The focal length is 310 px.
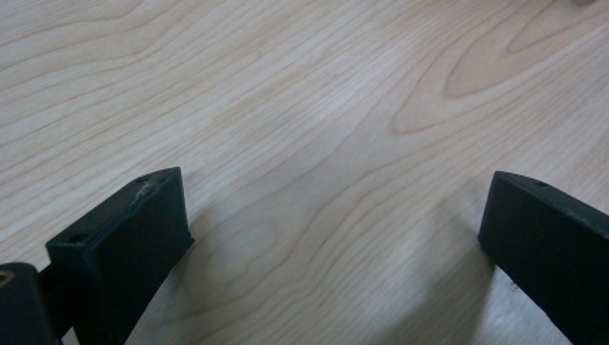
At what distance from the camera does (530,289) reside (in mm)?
72

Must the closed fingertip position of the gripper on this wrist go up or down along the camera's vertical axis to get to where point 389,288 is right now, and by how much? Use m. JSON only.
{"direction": "down", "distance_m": 0.026}

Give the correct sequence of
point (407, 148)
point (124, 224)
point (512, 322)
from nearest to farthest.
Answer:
point (124, 224) → point (512, 322) → point (407, 148)

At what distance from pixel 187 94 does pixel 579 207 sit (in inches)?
4.79

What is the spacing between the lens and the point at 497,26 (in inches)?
5.34

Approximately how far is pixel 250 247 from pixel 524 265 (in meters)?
0.072

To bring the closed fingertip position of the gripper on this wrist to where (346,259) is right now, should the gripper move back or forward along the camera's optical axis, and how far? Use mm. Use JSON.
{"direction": "back", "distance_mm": 20}

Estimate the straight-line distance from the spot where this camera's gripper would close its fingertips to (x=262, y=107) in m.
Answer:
0.041

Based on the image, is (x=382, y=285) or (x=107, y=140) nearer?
(x=382, y=285)

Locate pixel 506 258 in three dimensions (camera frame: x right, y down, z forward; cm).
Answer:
(5.1, 2.2, 7.9)

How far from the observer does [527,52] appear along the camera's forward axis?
0.426 feet

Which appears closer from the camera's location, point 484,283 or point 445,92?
point 484,283

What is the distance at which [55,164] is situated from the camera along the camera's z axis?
0.107 meters

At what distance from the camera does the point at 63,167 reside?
10.6cm

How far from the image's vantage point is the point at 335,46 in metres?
0.130

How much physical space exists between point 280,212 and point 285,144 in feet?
0.081

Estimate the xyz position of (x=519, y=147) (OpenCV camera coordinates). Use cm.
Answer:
(7.7, -0.9, 11.0)

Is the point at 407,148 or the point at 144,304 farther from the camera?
the point at 407,148

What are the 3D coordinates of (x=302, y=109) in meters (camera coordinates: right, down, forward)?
(-0.001, -0.023, 0.116)

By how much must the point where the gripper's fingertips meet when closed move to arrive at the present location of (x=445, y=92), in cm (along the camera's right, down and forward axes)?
(4.5, -3.8, 0.7)

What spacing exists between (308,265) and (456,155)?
0.064 m

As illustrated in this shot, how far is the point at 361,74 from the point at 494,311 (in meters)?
0.092

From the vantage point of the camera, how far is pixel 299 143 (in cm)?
11.0

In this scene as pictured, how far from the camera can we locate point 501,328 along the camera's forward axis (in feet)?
0.282

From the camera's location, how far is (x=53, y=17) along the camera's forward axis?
0.449ft

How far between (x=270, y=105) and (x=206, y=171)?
0.112ft

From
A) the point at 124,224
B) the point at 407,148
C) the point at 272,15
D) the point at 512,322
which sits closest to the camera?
the point at 124,224
